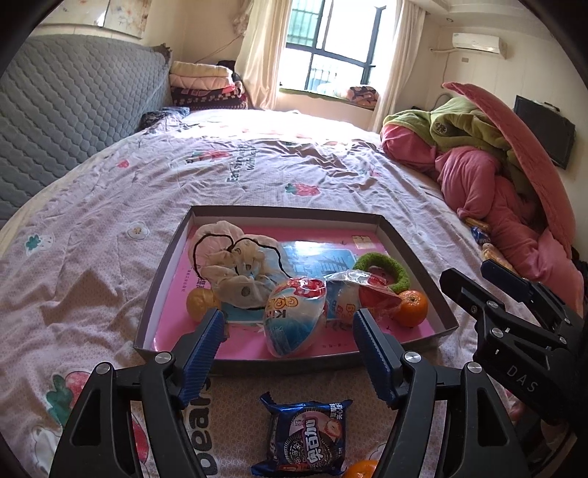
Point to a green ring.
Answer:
[386,268]

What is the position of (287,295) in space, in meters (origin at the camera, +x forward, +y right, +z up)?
(0.168, -0.002, -0.032)

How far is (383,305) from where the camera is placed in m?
0.18

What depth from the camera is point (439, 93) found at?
209.4 centimetres

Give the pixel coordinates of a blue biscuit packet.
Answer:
(309, 438)

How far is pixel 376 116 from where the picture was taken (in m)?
2.40

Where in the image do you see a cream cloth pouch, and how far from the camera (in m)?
(228, 261), 0.211 m

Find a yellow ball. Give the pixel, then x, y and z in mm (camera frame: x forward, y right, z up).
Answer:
(199, 303), at (181, -79, -44)

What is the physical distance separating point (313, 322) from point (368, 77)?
392.2 cm

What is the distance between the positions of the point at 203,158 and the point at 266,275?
0.42m

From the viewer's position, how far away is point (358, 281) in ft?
0.63

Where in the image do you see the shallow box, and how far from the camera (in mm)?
(162, 279), 205 mm

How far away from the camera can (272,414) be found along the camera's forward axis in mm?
130

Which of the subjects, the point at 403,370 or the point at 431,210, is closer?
the point at 403,370

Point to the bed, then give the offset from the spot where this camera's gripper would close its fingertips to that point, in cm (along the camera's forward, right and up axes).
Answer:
(110, 206), offset (16.9, -31.4, 11.5)

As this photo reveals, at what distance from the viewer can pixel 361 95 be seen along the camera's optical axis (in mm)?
2302

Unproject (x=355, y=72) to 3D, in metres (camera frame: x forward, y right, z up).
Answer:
(2.607, 1.004, 2.789)

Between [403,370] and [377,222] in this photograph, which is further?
[377,222]

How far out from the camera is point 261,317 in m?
0.21

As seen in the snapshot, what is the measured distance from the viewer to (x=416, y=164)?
786mm

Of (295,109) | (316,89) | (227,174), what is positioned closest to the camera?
(227,174)

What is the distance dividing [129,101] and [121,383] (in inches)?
50.39

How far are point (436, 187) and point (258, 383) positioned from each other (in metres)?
0.86
